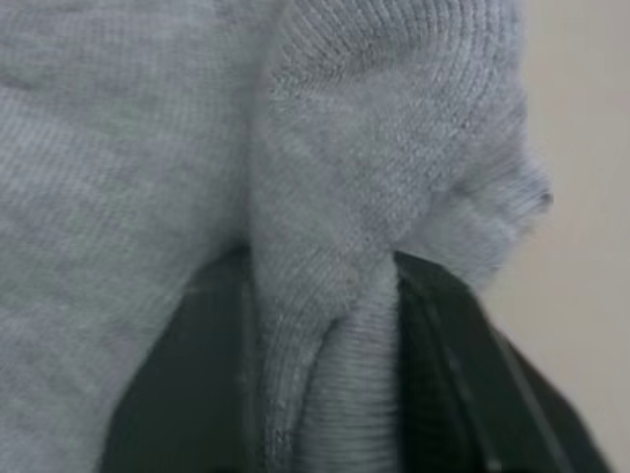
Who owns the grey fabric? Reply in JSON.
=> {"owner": null, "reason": "can't tell from the photo"}
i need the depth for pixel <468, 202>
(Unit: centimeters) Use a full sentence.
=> Pixel <468, 202> lies at roughly 9.0 cm from the camera.
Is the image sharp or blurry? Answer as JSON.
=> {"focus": "blurry"}
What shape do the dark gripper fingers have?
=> They are wide at the bottom of the photo and taper towards the top.
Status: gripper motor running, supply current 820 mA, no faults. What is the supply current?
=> 820 mA
